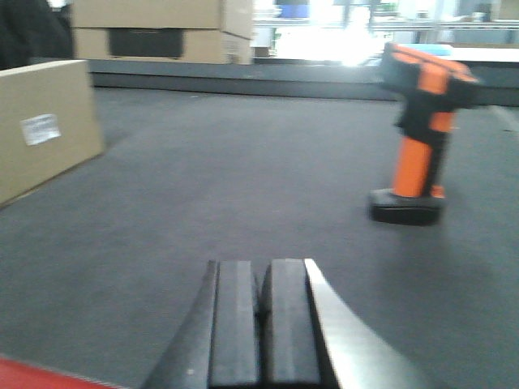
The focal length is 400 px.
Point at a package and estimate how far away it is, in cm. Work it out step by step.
Position in the image: (49, 127)
Endpoints: (51, 62), (51, 177)
Span in pixels = 177 - 62 = 115 px
Actual span ≈ 16.1 cm
Distance from the camera = focal length * actual span / span in pixels = 400 * 16.1 / 115 = 56.0 cm
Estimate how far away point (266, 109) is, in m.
0.919
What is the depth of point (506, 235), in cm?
41.5
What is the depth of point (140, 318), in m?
0.315
